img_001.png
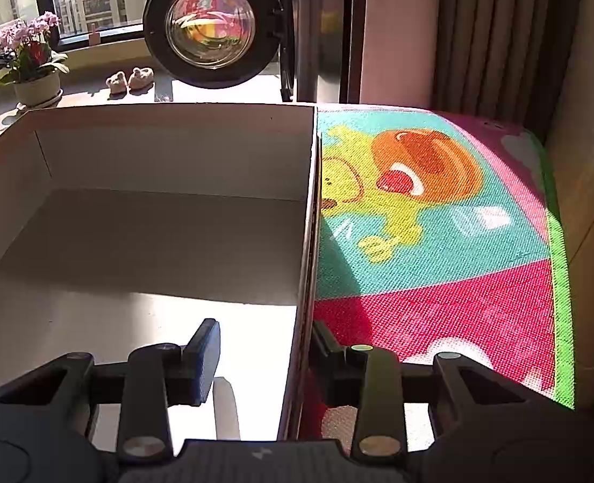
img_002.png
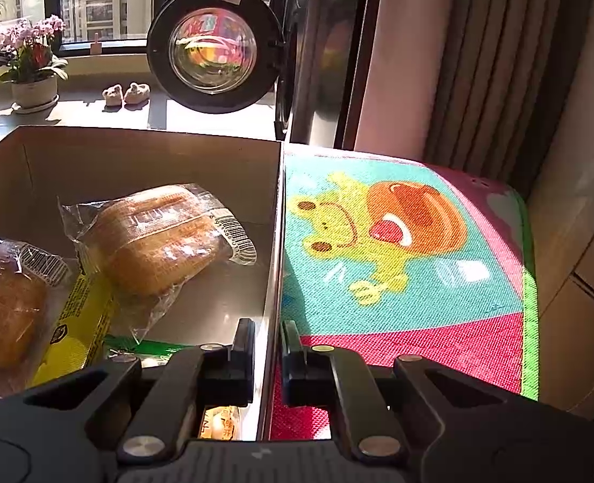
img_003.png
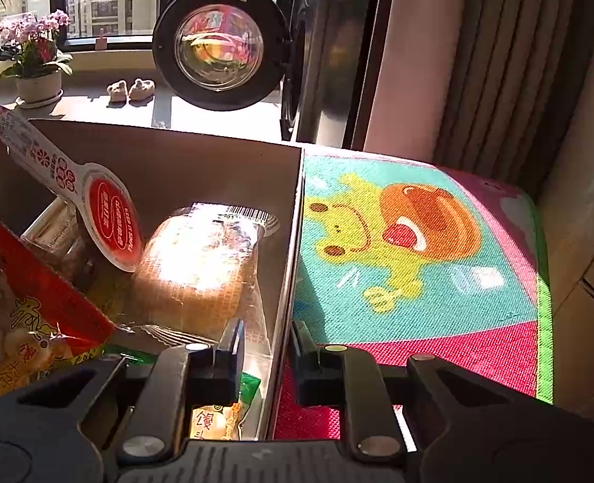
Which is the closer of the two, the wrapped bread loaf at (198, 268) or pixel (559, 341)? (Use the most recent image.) wrapped bread loaf at (198, 268)
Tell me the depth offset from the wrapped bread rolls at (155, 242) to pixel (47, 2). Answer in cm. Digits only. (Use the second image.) 153.2
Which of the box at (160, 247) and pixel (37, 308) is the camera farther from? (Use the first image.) box at (160, 247)
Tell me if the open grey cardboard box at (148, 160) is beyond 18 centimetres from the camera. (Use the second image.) Yes.
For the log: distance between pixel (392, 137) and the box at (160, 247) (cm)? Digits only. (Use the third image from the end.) 19.6
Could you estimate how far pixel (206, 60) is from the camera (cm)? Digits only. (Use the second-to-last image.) 139.8
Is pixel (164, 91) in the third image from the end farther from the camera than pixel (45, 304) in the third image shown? Yes.
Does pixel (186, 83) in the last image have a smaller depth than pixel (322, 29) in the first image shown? No.
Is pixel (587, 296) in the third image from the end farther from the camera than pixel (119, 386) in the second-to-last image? Yes.
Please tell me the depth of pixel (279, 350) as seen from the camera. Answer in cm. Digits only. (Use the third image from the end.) 16.1
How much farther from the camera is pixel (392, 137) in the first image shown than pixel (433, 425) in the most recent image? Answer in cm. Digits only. 23.4
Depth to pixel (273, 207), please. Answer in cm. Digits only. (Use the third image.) 23.8
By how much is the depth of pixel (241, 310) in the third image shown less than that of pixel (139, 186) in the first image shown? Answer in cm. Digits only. 4.3
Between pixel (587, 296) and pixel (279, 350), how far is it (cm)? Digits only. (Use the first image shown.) 43.5
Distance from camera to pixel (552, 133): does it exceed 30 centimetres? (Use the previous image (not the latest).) Yes.
